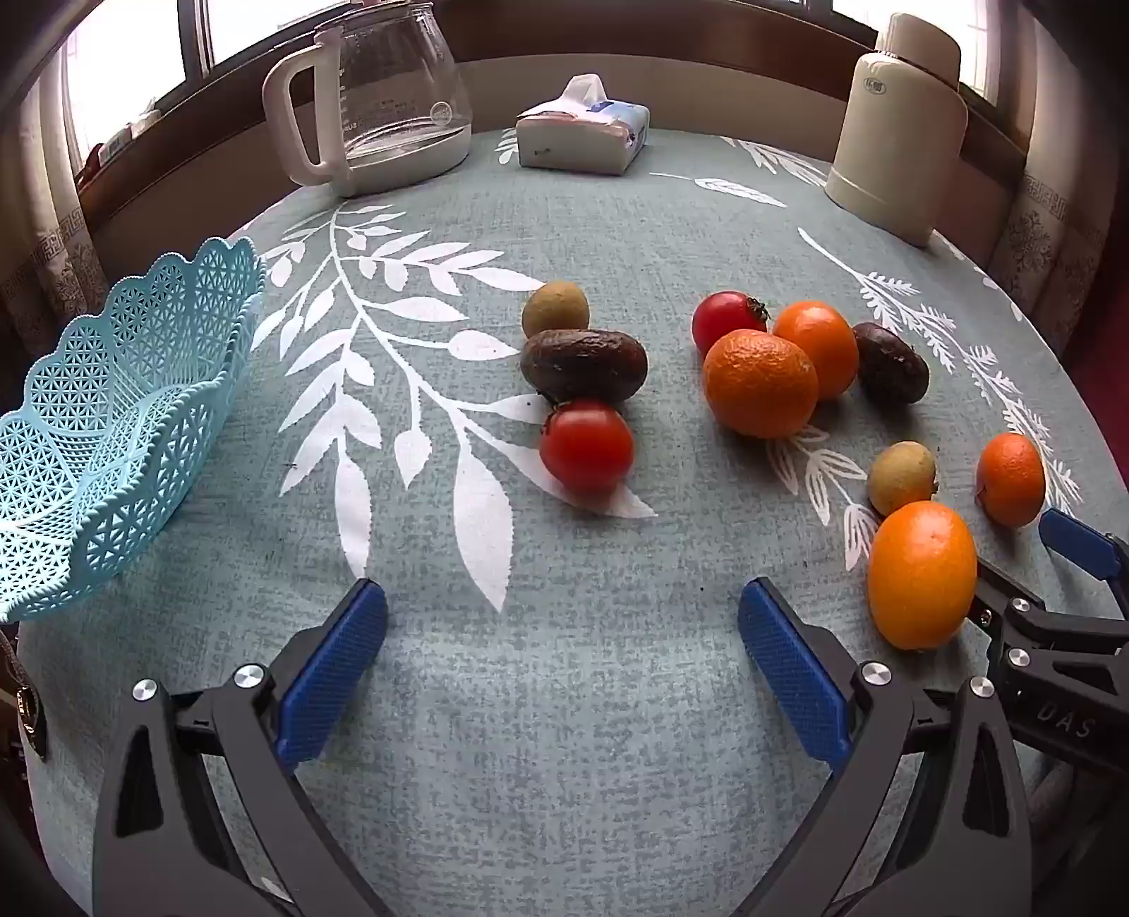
Input: Okay, so there's the tissue pack. Is the tomato at x=586, y=447 closer to the camera than that, or farther?
Output: Closer.
Input: What vertical direction in the picture is the tomato at x=586, y=447 from the tissue pack, up or down?
Output: Down.
Input: Would the robot find the tomato at x=586, y=447 narrow enough for its fingers, which open to 0.011 m? Yes or no?
Output: No.
